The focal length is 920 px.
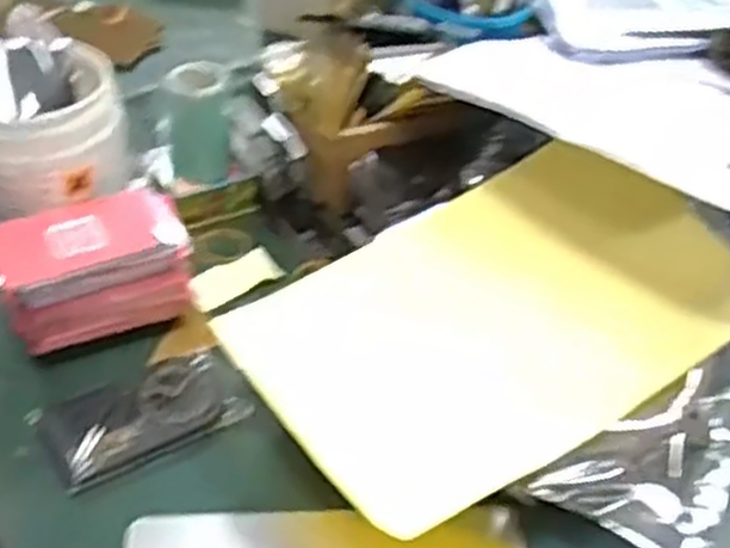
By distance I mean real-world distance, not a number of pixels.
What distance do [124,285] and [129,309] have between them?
0.017 meters

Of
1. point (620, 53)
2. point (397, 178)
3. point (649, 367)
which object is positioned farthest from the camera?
point (620, 53)

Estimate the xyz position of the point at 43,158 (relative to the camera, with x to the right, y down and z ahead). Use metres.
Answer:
(-0.174, -0.062, 0.494)

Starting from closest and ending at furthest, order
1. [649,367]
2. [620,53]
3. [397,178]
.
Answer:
[649,367]
[397,178]
[620,53]

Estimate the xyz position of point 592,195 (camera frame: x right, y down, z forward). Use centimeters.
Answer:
(12.8, -4.5, 52.5)

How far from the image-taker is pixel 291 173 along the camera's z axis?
1.922ft

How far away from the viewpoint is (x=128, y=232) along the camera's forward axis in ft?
1.604

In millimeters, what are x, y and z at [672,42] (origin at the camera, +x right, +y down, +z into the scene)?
(208, -157, 628)

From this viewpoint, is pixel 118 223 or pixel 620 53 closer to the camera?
pixel 118 223

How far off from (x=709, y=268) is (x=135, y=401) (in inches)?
12.19

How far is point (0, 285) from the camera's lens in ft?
1.527

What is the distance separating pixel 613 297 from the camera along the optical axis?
0.498m

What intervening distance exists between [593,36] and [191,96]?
27.7cm

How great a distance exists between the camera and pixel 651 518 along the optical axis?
40.9cm

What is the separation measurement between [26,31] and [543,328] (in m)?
0.340

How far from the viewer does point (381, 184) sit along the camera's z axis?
563 mm

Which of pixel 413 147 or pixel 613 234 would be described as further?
pixel 413 147

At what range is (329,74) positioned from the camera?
612 millimetres

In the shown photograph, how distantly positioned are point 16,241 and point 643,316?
0.331 meters

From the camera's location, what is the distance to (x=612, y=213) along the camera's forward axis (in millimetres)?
520

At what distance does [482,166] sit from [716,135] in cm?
13.2

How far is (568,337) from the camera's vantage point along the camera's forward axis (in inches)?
19.32

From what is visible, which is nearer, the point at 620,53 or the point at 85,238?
the point at 85,238
